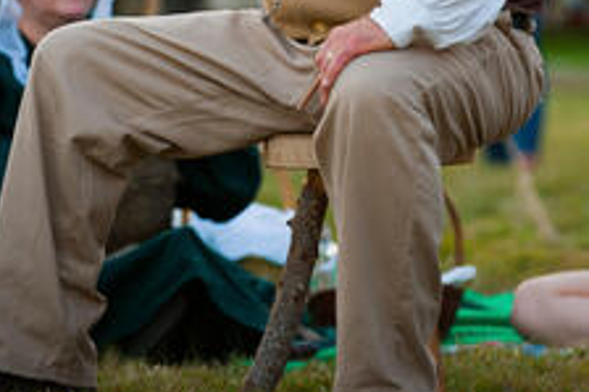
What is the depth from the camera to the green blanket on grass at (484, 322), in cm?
970.3
